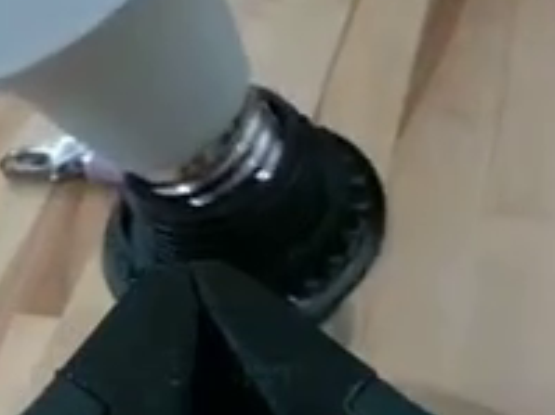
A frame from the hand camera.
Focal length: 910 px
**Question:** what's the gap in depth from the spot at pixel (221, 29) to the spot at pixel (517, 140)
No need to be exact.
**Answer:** 31 centimeters

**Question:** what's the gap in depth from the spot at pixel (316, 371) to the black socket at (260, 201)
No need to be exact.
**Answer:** 8 centimeters

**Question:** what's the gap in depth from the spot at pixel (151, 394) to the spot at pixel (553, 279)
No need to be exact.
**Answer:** 33 centimeters

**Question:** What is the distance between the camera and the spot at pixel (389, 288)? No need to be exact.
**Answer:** 41 centimeters

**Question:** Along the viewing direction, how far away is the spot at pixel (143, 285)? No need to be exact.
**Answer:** 10 centimeters

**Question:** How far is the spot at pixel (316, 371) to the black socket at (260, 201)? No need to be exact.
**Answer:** 8 centimeters

